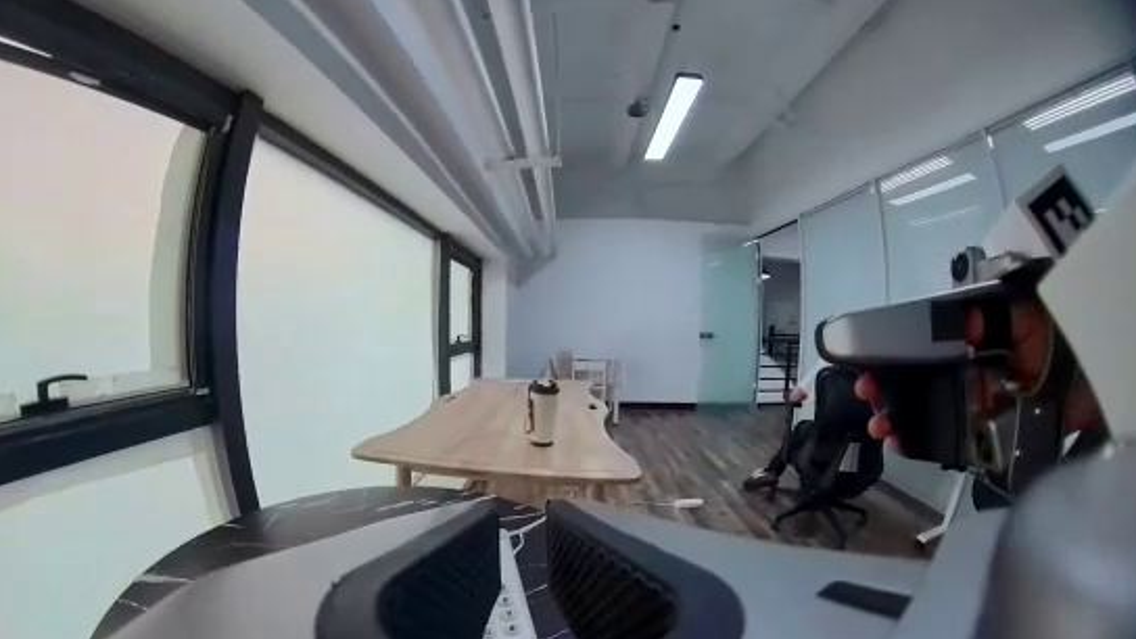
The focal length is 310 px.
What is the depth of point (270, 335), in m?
0.878
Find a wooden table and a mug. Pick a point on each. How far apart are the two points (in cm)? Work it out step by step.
Wooden table: at (489, 439), depth ≈ 95.1 cm
Mug: at (541, 406), depth ≈ 88.3 cm
Gap in the image plane ≈ 19.8 cm
Depth gap = 95.1 - 88.3 = 6.8 cm
Distance = √(gap in the image plane² + depth gap²) = √(19.8² + 6.8²) = 20.9 cm
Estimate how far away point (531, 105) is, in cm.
110.7
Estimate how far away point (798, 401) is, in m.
1.375
